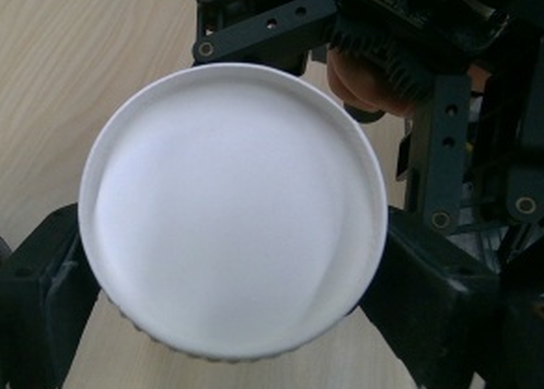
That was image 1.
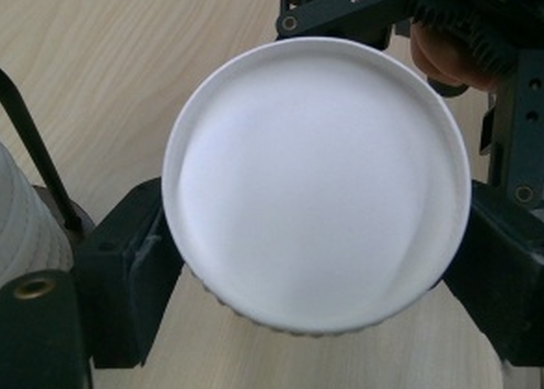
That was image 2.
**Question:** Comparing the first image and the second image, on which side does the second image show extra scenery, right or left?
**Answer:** left

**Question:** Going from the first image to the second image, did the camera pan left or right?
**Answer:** left

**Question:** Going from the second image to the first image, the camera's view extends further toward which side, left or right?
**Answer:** right

